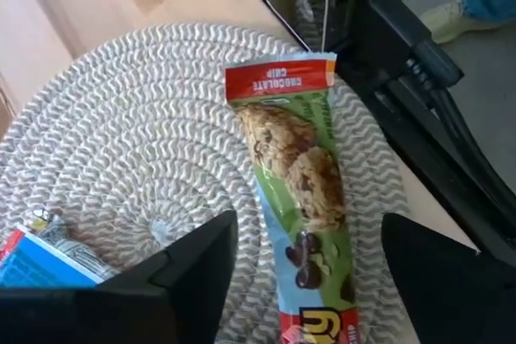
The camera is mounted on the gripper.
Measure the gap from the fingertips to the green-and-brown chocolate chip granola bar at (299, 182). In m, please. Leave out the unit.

0.018

